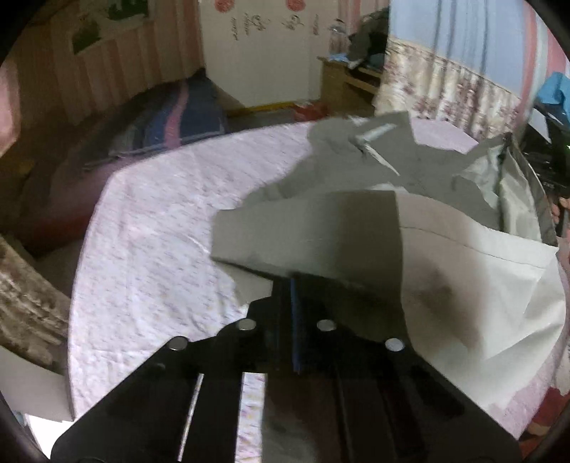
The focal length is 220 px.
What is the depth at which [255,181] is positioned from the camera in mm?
306

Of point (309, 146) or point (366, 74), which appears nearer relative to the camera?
point (309, 146)

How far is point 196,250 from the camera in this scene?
0.23m

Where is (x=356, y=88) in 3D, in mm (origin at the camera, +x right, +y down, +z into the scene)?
(593, -1162, 1500)

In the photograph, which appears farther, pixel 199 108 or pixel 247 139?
pixel 199 108

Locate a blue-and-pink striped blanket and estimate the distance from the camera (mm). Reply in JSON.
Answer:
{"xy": [178, 125], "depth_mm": 996}

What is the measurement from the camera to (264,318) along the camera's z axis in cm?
8.9

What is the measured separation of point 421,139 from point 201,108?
1.22 metres

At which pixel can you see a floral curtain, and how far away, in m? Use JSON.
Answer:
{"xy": [445, 89], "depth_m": 0.483}

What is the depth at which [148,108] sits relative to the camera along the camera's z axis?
1.33 m

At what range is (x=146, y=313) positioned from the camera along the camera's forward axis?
0.18 meters

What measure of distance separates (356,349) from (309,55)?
2799 mm

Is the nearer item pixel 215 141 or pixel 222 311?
pixel 222 311

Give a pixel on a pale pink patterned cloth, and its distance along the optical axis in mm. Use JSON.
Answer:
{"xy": [150, 221], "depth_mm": 260}

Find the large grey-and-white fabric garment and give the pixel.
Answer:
(321, 228)

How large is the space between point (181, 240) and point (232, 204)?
0.260ft

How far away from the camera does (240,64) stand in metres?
1.86

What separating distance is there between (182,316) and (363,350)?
17.4cm

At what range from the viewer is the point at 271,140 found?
1.274ft

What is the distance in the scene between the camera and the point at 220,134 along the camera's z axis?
1.05 m

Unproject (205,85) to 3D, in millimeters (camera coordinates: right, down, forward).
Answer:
(-738, -1311, 1623)
